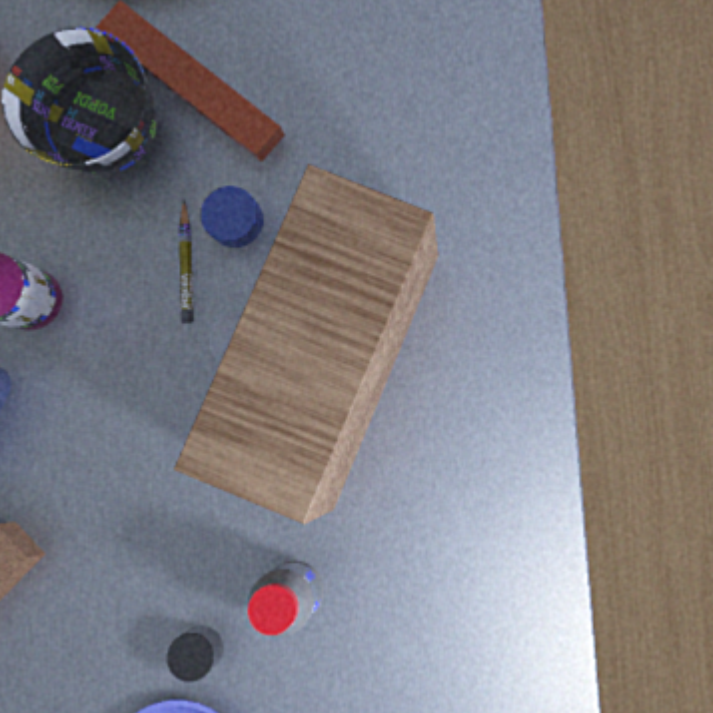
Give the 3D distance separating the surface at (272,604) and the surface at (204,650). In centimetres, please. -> Approximately 9 cm
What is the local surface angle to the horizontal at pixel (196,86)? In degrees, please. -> Approximately 1 deg
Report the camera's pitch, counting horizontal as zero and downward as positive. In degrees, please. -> Approximately 83 deg
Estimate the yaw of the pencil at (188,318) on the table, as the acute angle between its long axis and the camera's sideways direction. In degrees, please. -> Approximately 87 deg
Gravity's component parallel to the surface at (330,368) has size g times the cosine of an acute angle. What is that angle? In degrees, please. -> Approximately 90 deg
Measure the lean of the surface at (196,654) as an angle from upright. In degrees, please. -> Approximately 90 deg
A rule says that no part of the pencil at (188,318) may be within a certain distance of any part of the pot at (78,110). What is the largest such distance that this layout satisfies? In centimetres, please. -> Approximately 5 cm
